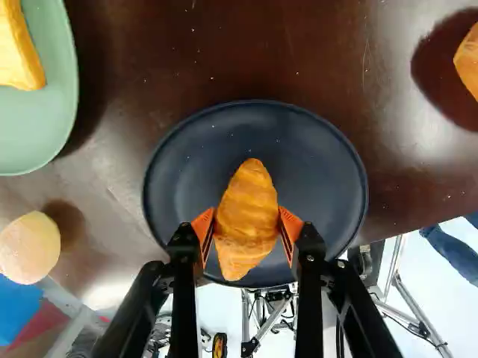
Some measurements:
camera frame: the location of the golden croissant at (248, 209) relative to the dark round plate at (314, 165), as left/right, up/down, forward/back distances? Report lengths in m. left: 0.068, down: 0.042, back: 0.021
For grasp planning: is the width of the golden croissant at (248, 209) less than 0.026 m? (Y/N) N
